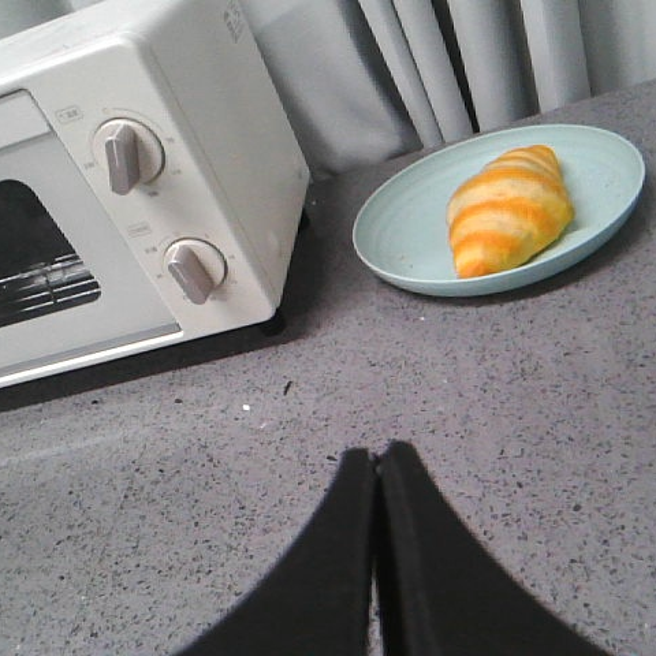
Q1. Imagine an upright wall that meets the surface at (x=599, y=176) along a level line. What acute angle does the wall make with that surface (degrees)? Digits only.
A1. 70

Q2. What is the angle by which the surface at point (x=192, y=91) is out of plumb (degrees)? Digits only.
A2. 0

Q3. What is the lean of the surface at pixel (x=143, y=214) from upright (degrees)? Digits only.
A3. 1

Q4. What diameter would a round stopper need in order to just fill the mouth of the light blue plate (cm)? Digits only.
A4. 19.5

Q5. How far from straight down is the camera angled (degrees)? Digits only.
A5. 55

